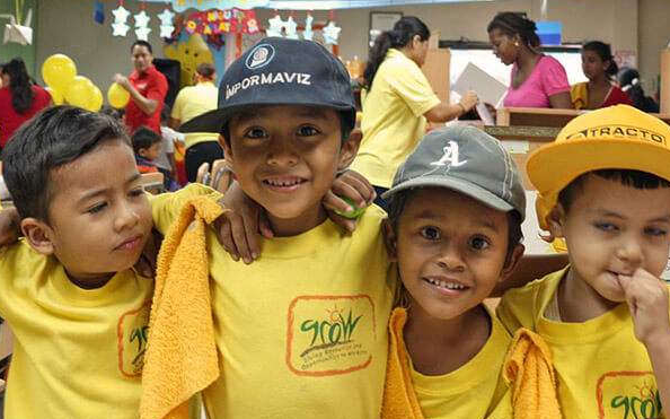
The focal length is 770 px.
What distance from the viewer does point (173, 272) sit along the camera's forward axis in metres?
1.16

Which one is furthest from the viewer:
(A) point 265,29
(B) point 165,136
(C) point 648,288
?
(A) point 265,29

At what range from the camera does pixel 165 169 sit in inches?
257

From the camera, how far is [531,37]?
4.33m

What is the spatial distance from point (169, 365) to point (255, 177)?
31cm

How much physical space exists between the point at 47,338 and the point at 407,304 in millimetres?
575

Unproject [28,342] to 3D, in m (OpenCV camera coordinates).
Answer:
(-0.49, 0.21, 1.20)

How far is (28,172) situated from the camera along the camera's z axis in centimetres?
120

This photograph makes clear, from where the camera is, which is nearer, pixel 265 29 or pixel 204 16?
pixel 204 16

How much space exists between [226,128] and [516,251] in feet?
1.63

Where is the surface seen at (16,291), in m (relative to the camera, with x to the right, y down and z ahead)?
(-0.51, 0.13, 1.22)

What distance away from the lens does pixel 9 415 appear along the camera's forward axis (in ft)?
4.04

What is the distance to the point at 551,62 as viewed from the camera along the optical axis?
14.1ft

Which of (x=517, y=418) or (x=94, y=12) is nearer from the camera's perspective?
(x=517, y=418)

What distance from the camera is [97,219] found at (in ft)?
3.86

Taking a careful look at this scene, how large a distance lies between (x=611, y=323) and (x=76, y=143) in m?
0.84

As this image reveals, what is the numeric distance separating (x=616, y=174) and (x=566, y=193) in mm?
80

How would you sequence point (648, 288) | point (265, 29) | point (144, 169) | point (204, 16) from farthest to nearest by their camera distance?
point (265, 29)
point (204, 16)
point (144, 169)
point (648, 288)

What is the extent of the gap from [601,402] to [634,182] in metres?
0.31

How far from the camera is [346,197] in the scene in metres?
1.23

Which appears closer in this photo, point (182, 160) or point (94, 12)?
point (182, 160)

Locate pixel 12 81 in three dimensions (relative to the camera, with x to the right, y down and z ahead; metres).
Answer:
(-2.36, -0.94, 5.58)

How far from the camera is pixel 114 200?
1.20 meters
